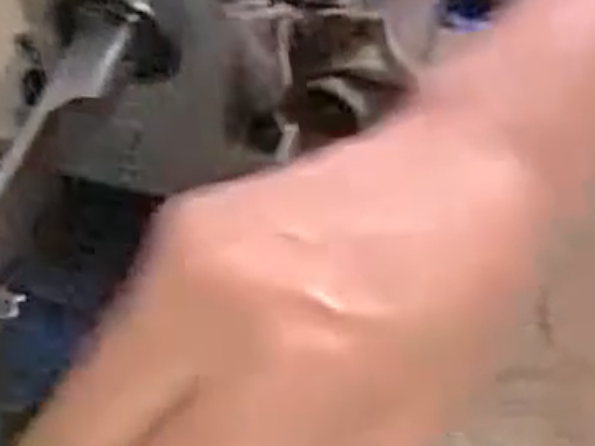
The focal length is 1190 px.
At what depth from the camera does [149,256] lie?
266 millimetres

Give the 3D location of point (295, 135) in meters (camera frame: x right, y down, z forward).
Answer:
(-0.001, -0.029, 0.390)

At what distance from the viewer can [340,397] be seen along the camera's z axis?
0.23m

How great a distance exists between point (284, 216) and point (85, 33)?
13.3 centimetres

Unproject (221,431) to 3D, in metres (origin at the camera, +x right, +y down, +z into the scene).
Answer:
(-0.014, 0.039, 0.228)

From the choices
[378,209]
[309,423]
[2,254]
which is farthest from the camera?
[2,254]

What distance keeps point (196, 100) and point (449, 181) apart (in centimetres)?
13.3

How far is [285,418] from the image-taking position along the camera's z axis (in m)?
0.23

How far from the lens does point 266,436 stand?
22.9 centimetres

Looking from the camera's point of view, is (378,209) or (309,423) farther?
(378,209)

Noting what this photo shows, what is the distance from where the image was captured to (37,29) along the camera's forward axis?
36.2 centimetres

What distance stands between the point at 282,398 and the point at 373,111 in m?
0.20

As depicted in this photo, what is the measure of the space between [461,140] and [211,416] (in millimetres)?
88

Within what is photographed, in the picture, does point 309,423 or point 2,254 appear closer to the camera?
point 309,423

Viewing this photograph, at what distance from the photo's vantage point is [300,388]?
0.749ft

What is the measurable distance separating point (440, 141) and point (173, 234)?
0.06 m

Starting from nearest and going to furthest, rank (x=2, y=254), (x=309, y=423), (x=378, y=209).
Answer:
1. (x=309, y=423)
2. (x=378, y=209)
3. (x=2, y=254)

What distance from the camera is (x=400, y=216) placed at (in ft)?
0.83

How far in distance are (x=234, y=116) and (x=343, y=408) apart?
0.537 feet

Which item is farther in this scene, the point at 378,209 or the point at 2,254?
the point at 2,254

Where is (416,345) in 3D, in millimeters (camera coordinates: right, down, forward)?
(23, 24, 237)

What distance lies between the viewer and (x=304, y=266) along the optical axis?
0.793 feet

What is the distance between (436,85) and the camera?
284 mm
